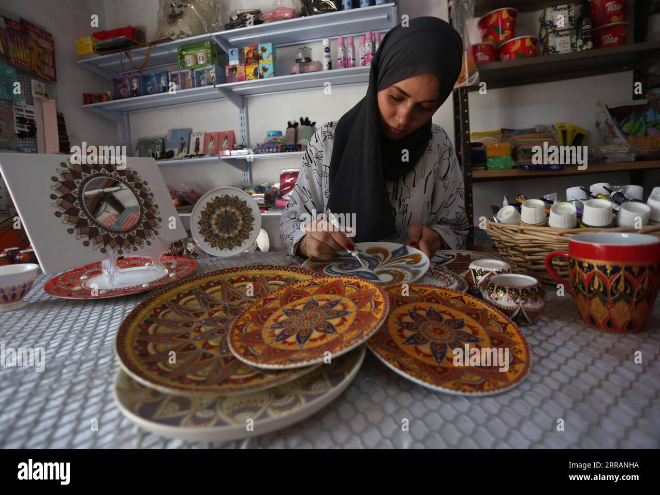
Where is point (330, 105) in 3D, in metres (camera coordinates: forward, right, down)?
(2.49, 0.00, -1.02)

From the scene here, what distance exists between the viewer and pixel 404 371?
0.39m

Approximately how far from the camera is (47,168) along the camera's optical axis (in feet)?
2.30

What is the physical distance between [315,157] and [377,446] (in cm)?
107

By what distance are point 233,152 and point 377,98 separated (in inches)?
63.4

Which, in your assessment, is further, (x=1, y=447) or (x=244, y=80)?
(x=244, y=80)

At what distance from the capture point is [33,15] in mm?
2403

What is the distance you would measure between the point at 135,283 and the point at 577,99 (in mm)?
2466

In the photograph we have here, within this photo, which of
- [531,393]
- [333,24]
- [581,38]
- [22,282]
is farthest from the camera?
[333,24]

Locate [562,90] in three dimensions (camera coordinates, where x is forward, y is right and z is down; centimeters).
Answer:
(205, 138, -93)

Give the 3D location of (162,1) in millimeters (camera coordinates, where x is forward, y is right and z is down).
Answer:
(2503, -1220, -1790)

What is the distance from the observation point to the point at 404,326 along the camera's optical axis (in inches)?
19.3

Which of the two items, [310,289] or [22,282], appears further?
[22,282]

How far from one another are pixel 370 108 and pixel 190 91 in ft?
6.24

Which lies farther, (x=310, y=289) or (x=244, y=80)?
(x=244, y=80)

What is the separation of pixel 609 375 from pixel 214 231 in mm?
1050

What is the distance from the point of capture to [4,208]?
2.14 m

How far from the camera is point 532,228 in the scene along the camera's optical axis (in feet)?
2.33

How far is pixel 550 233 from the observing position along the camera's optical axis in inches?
26.9

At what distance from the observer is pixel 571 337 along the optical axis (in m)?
0.52

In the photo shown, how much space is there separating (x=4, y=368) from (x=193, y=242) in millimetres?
771

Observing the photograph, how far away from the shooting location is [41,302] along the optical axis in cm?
78
